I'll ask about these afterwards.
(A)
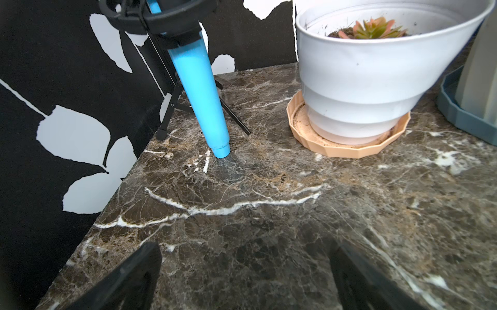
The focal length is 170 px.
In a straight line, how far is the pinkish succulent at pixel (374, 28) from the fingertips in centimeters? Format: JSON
{"answer_cm": 20.8}
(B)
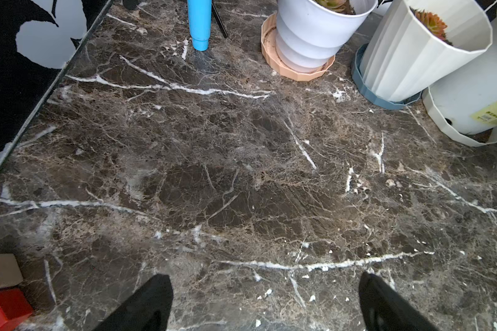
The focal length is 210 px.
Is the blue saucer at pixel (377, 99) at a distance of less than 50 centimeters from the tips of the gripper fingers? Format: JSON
{"answer": true}
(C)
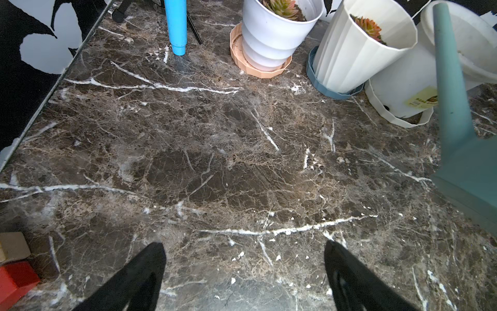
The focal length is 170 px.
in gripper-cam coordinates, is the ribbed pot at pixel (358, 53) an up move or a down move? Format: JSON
{"answer": "up"}
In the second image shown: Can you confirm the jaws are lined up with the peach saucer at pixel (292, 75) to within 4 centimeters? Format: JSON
{"answer": false}
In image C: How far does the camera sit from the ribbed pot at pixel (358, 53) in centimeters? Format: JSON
{"answer_cm": 28.1}
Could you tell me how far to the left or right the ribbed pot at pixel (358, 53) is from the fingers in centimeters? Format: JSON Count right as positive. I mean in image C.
{"right_cm": 18.4}
